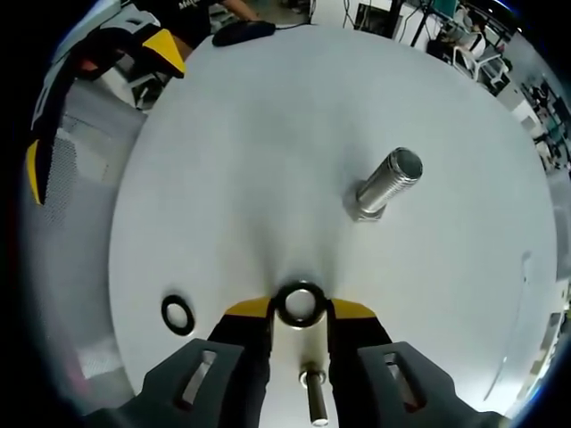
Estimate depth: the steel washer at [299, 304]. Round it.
Depth: 5 inches.
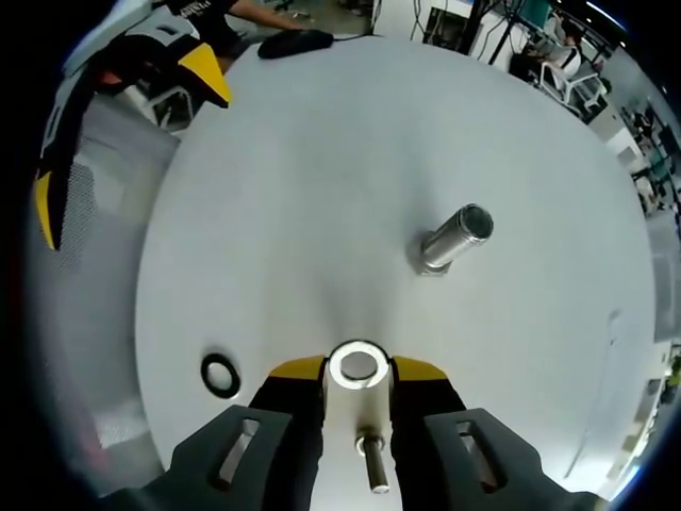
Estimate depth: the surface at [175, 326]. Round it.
Depth: 5 inches.
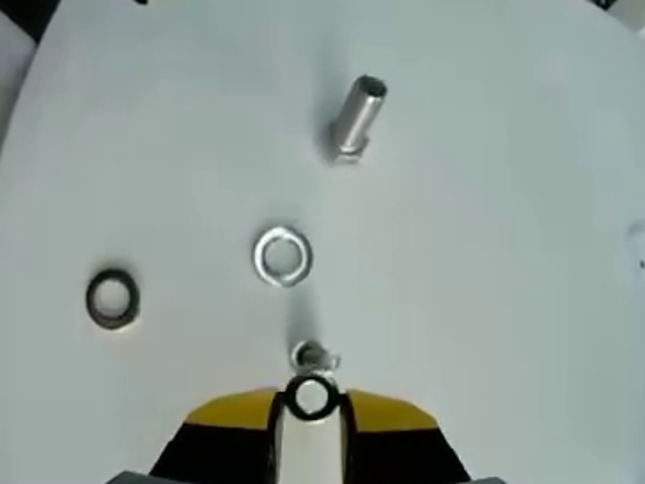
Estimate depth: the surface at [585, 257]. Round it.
Depth: 11 inches.
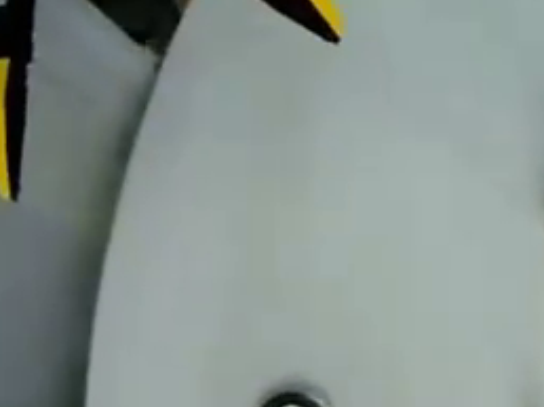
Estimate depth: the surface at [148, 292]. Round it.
Depth: 9 inches.
